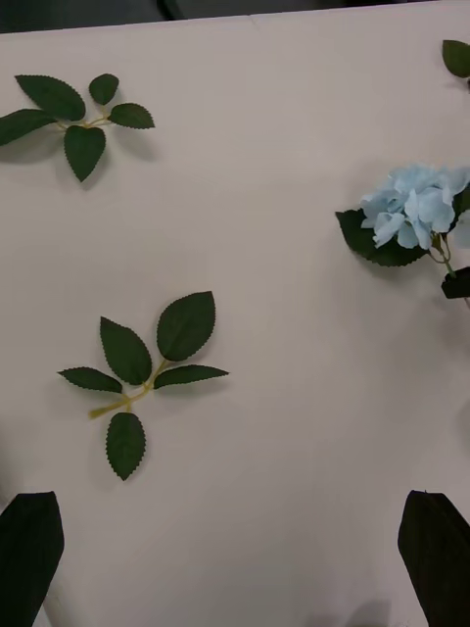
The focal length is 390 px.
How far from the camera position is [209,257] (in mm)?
359

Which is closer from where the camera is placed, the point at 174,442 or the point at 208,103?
the point at 174,442

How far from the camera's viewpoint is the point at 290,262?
0.396 metres

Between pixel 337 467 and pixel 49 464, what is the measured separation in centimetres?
24.5

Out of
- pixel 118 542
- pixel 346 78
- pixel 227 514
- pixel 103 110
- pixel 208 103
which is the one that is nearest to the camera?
pixel 118 542

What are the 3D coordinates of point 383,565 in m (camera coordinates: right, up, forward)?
(0.138, -0.232, 0.348)

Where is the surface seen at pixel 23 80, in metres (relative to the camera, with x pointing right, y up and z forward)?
(-0.180, 0.201, 0.328)

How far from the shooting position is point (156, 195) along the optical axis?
35.4 centimetres

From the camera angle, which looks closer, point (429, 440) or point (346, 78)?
point (429, 440)

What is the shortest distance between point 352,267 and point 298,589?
0.312m

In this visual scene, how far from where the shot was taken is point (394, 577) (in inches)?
13.77

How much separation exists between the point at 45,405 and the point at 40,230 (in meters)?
0.137

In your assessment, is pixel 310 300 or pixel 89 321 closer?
pixel 89 321

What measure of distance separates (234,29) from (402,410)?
48.0 cm

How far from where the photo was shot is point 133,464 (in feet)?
0.899

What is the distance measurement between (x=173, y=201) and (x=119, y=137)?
3.01 inches

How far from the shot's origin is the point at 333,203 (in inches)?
17.47

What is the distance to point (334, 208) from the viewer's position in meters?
0.443

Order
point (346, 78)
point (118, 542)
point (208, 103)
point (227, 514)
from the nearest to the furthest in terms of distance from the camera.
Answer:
1. point (118, 542)
2. point (227, 514)
3. point (208, 103)
4. point (346, 78)

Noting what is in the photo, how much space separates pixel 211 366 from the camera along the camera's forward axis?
1.089 feet

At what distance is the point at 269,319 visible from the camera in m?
0.368

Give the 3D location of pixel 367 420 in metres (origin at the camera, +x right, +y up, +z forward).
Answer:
(0.135, -0.107, 0.383)

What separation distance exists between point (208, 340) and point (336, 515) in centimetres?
19.5
